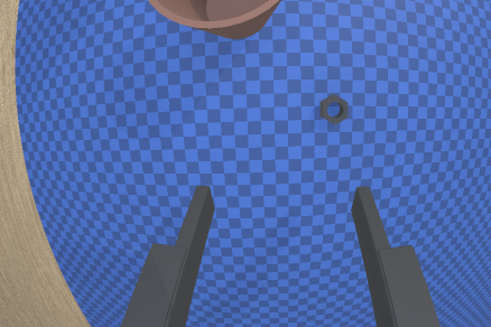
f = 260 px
1. From the fingertips, how would one move along the gripper's axes to arrive at the nut in meters?
0.043 metres right, 0.032 metres up and 0.058 metres forward to get there.
2. What is the point at column 54, row 2's position relative to the fingertips, in the tool frame in meters?
Go 0.220 metres left, 0.141 metres up and 0.084 metres forward.
3. Tell me the along-axis distance from the gripper's tips to the point at column 77, row 145. Answer in meters.
I'd say 0.040 metres.
4. To aim at the point at column 77, row 145, where should the TCP go, across and up or down in meters?
0.187 metres left and 0.009 metres up to line up with the point at column 77, row 145.
